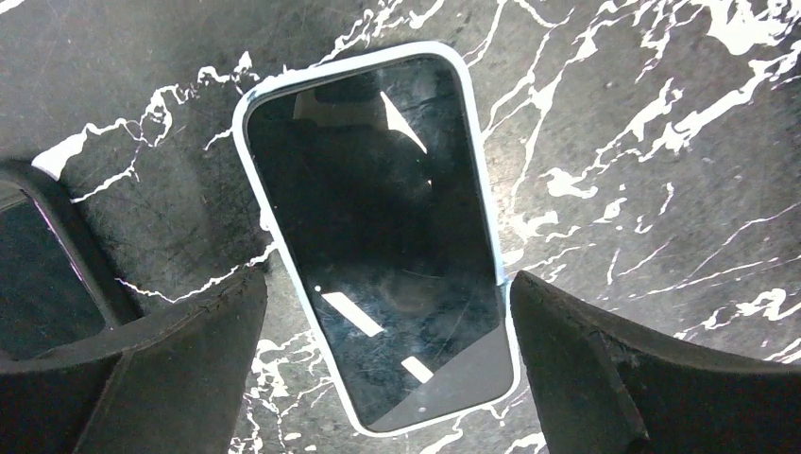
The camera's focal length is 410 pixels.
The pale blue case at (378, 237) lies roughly 1.6 centimetres from the fingertips.
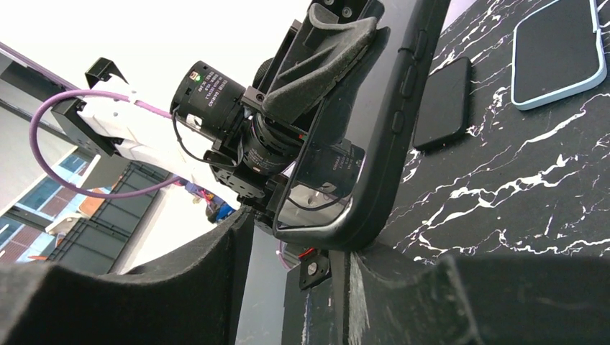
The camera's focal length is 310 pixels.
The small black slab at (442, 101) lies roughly 36.4 centimetres from the fingertips.
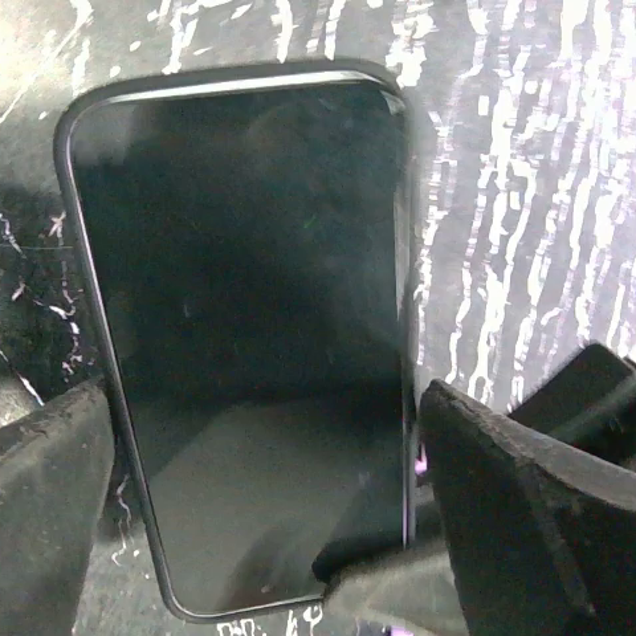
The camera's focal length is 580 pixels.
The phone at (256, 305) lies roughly 3.2 centimetres from the fingertips.
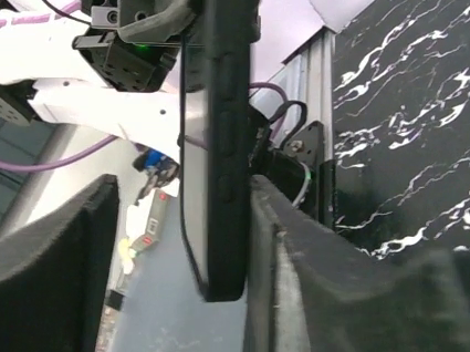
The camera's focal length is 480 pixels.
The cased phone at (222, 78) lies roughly 4.3 centimetres from the fingertips.
